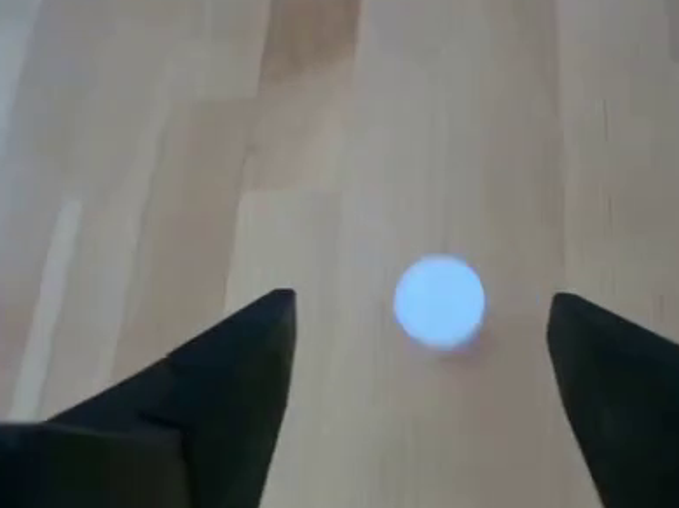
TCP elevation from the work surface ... 11.5 centimetres
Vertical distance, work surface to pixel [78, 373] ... 0.0 centimetres
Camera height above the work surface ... 22.5 centimetres
